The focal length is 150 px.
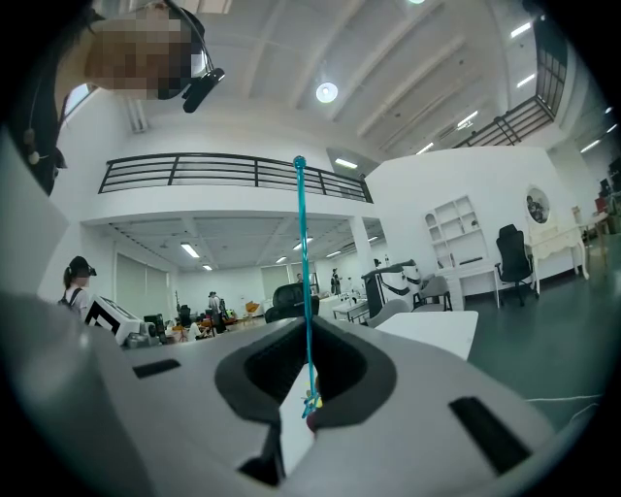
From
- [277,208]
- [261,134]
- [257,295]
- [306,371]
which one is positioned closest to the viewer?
[306,371]

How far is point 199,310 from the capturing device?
4.756 m

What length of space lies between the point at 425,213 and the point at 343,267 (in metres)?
3.992

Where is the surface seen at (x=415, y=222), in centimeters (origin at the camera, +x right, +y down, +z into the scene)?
(221.4, -49.6, 266.5)

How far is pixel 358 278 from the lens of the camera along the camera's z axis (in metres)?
6.081

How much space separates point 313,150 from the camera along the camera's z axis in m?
3.523

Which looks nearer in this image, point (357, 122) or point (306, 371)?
point (306, 371)

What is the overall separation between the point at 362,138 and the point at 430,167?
3.729m

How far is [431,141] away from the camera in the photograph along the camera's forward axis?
442.6 centimetres

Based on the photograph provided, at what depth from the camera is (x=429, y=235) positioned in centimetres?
238.8

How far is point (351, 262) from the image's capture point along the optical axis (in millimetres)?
6153

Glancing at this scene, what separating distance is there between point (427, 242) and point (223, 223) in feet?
13.553

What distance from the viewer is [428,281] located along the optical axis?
2156 mm

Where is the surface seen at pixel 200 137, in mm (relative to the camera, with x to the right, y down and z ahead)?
(-2237, -2225, 2146)

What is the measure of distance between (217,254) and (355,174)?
6.116 meters

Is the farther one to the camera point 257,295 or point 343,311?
point 257,295

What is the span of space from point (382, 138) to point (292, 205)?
5386 mm

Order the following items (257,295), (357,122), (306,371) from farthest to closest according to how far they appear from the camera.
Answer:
(257,295) → (357,122) → (306,371)

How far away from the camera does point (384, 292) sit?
7.151 ft

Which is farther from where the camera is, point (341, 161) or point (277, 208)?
point (341, 161)

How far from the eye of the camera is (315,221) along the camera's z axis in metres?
3.686

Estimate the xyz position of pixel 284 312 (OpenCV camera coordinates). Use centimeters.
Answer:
(-18.9, 49.0, 103.0)

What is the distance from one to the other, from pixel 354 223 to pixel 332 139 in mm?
2969
